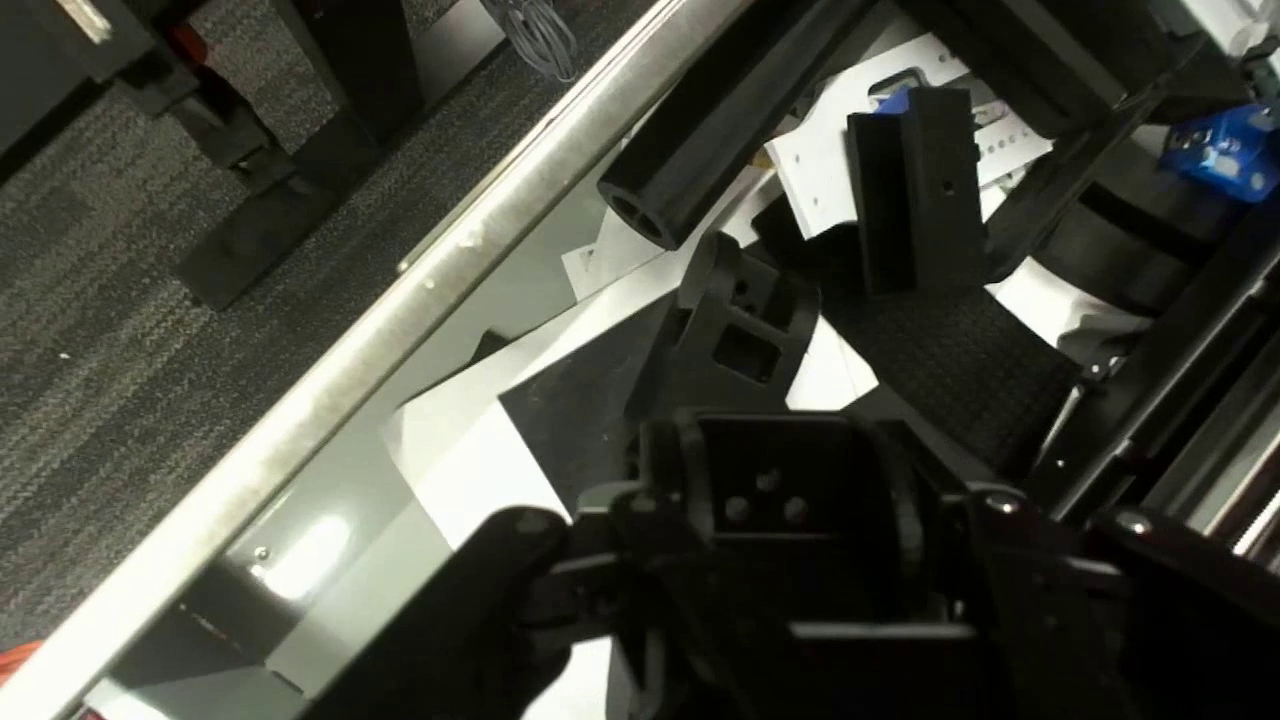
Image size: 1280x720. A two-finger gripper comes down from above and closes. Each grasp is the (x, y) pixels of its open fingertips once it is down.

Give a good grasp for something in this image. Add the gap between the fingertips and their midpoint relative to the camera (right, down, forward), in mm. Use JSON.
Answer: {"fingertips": [[1068, 124], [1119, 59]], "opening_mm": 35, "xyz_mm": [179, -108, 292]}

